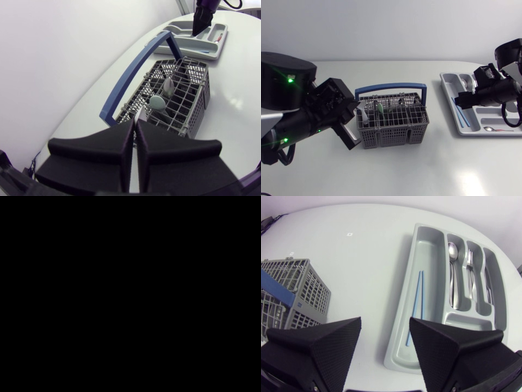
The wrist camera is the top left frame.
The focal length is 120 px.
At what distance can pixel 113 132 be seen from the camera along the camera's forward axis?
69mm

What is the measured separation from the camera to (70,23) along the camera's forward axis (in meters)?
0.536

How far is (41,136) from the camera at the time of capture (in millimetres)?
608

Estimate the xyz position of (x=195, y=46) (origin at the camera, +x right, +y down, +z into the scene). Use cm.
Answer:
(27.7, -21.3, 43.5)

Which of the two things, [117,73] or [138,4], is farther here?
[138,4]

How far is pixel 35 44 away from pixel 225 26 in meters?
0.956

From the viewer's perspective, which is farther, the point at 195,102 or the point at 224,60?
the point at 224,60

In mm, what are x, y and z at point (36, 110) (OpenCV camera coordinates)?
(-540, 85, 558)

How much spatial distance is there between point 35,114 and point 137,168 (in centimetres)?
63.4

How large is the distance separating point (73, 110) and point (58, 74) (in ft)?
0.734

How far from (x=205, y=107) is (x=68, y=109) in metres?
0.706

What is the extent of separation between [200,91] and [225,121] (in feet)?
0.427

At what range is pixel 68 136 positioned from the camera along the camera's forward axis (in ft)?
1.779

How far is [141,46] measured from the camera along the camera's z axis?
0.714m

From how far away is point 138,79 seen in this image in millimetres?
522

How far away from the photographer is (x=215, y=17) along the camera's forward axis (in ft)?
1.691

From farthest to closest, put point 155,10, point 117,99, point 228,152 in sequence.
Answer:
point 155,10, point 228,152, point 117,99

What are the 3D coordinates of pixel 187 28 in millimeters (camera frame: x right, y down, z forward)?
(325, -389, 564)

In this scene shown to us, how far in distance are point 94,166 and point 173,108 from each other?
0.672ft

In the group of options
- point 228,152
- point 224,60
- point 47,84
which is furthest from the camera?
point 47,84

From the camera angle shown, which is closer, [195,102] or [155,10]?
[195,102]

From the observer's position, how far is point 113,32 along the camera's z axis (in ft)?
2.334

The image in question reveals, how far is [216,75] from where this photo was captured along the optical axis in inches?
12.72
